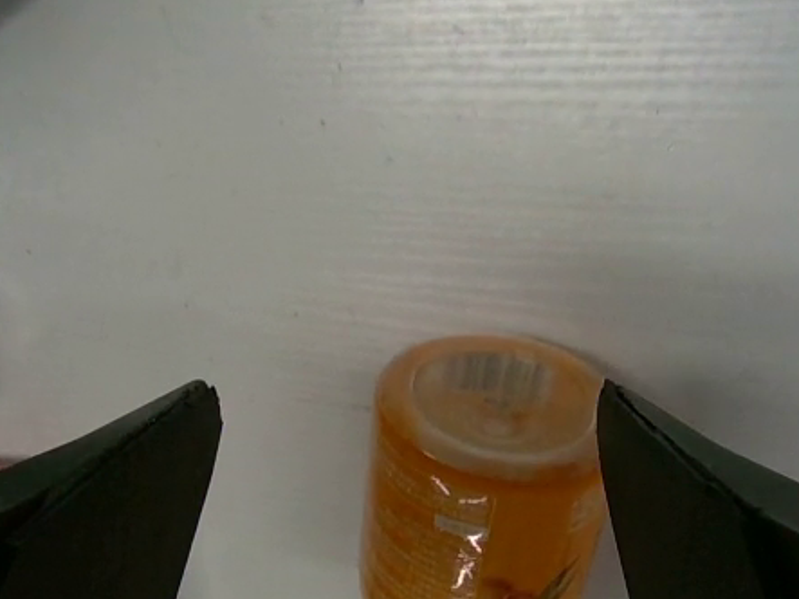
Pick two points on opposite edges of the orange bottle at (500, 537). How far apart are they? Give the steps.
Real size: about 6.1 cm
Endpoints: (361, 537), (599, 537)
Size in pixels = 599 - 361 = 238 px
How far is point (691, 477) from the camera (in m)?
0.095
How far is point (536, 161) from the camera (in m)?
0.206
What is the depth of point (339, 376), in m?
0.235
